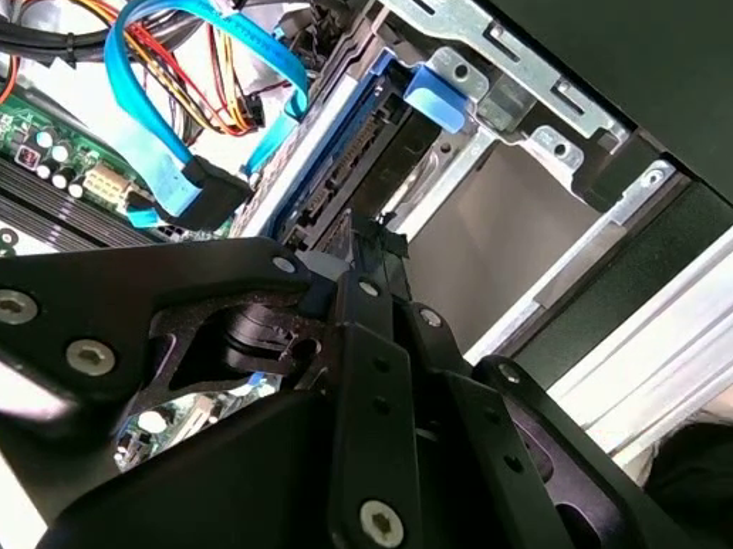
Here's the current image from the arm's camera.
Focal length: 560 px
The real-world distance between point [178, 74] and point [485, 142] is approximately 0.134 m.
The real-world distance between point [164, 478] and point [293, 515] is approximately 0.016 m.
The real-world distance between point [429, 104] and point [245, 305] is approximately 0.078 m.
From the lens, point [429, 261] is about 0.306 m away.
Point [485, 142] appears at a camera distance of 0.162 m.
Of the pair point [164, 478] and point [429, 104], the one farther out is point [429, 104].
The estimated depth of point [178, 74] from the camera is 0.225 m.
